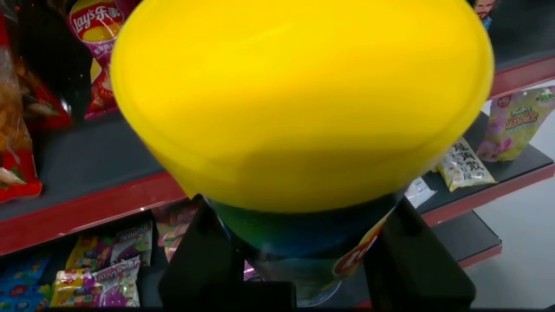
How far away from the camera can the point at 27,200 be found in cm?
33.0

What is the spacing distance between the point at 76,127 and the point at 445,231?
1.222 metres

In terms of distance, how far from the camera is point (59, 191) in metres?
0.333

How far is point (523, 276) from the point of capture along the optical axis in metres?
1.064

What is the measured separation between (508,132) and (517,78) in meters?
0.433

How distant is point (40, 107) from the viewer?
1.383 feet

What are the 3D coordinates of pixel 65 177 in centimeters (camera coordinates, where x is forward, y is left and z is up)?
(35.1, 26.9, -1.9)

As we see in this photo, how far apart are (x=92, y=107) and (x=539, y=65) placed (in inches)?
26.72

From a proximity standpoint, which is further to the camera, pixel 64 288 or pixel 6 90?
pixel 64 288

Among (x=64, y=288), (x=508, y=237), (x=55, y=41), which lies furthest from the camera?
(x=508, y=237)

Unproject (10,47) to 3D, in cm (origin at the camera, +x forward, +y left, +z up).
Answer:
(39.2, 37.8, 16.3)

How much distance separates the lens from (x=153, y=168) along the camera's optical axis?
338 mm

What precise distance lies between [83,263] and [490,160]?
115.2 centimetres

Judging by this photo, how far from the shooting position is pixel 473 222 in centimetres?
111.0

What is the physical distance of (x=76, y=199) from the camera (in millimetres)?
324

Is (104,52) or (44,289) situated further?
(44,289)

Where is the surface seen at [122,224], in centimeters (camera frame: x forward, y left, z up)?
(77.4, 43.0, -17.3)

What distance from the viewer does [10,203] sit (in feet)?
1.087

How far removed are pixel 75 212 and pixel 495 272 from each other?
1.364 metres

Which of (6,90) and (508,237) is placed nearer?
(6,90)

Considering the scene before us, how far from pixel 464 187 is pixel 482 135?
0.183 metres

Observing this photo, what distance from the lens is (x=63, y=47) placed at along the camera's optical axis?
0.479 meters

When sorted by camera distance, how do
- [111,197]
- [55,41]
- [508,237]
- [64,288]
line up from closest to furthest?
[111,197]
[55,41]
[64,288]
[508,237]
